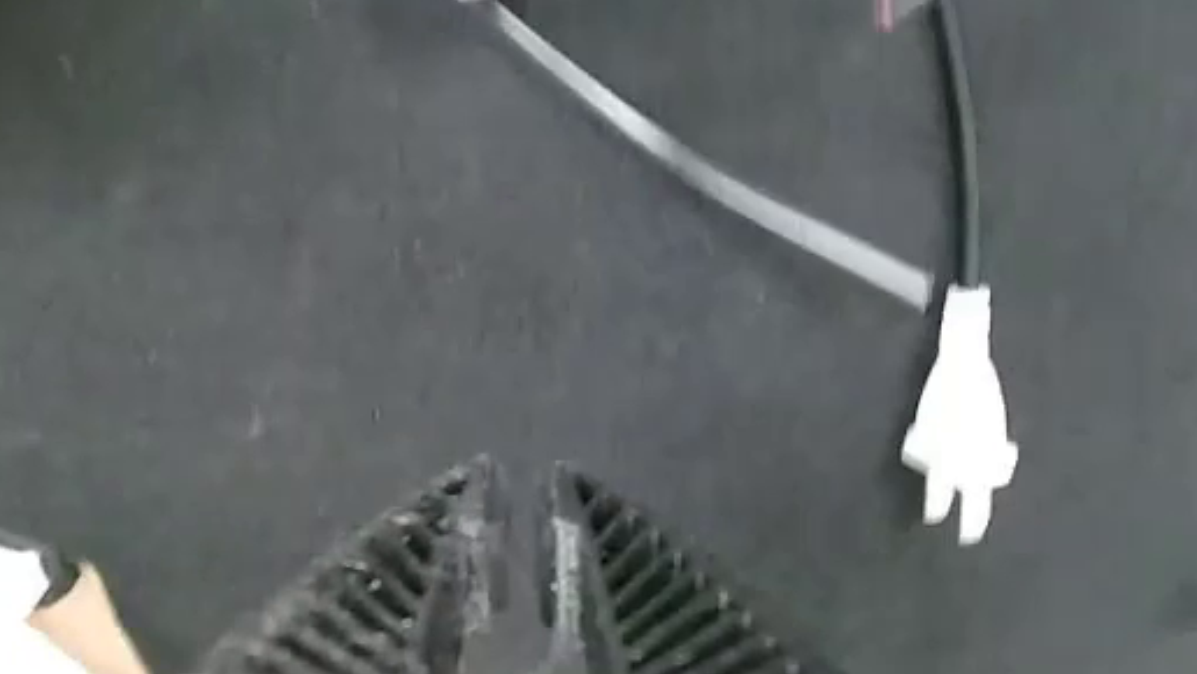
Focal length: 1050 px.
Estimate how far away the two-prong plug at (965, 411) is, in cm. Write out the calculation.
True size ~ 2.0 cm
Edges: (920, 399), (1007, 424)
Size in the image = sqrt((1007 - 920)**2 + (424 - 399)**2) = 91 px
Distance = focal length * true size / size in the image = 1050 * 2.0 / 91 = 23.1 cm
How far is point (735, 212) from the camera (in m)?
0.221
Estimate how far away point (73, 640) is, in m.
0.252
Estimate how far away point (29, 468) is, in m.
0.234
